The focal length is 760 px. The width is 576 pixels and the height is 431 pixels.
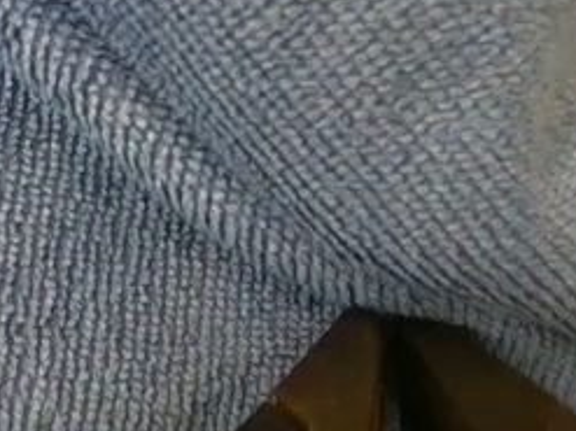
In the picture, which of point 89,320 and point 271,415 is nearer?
point 271,415

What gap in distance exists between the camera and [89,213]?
94mm

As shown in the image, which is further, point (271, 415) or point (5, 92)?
point (5, 92)

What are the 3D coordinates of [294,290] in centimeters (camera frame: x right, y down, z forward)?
(0.1, 1.0, 9.8)

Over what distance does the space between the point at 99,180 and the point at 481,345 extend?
5.4 cm

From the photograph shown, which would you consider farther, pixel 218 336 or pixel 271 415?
pixel 218 336

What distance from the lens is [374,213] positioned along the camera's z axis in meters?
0.09

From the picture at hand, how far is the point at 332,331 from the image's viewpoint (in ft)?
0.32

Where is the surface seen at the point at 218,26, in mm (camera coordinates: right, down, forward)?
(-8, -22, 88)

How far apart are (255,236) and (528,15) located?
0.04 metres

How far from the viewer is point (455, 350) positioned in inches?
3.47

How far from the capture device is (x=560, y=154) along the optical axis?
0.10 m

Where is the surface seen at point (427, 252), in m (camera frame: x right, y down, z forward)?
(0.017, 0.004, 0.090)

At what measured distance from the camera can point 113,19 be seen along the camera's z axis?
0.09 meters

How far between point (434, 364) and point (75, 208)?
0.153ft

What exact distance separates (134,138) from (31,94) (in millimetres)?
14

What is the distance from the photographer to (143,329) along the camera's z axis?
94 millimetres

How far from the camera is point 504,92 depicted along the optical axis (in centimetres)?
9.3

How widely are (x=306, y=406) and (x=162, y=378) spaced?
27 millimetres

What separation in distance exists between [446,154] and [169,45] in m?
0.04

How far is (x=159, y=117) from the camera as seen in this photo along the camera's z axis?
0.305 ft
